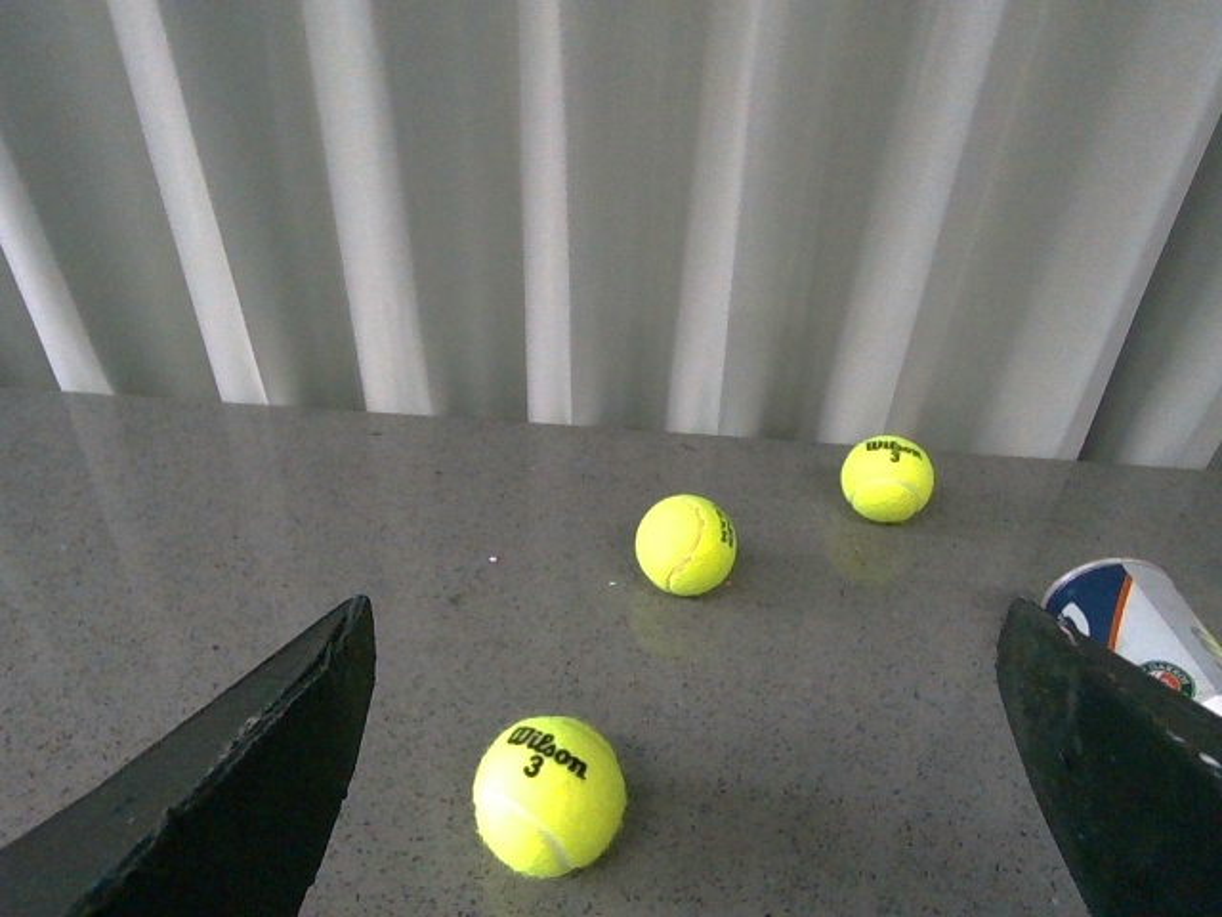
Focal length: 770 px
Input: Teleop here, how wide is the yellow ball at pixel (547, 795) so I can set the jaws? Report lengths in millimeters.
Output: 69 mm.
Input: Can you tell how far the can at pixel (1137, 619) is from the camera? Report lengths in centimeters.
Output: 35.4 cm.
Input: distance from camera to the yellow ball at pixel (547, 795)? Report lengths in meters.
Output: 0.320 m.
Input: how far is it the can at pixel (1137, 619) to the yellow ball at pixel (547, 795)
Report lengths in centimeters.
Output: 28.4 cm.
